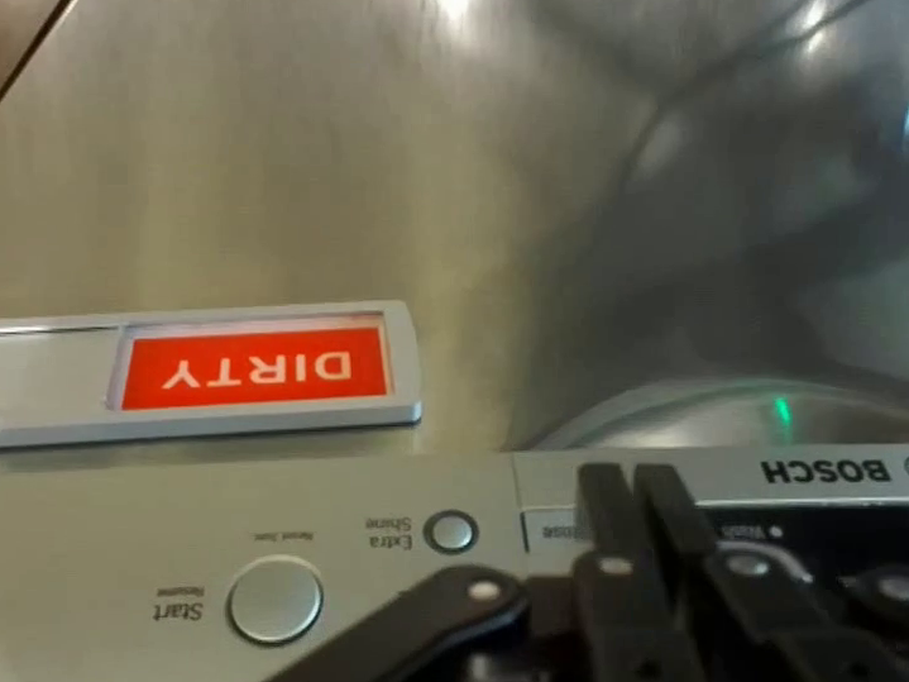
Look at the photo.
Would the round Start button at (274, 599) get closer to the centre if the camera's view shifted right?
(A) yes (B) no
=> B
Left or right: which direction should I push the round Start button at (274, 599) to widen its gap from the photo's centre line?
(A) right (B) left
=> B
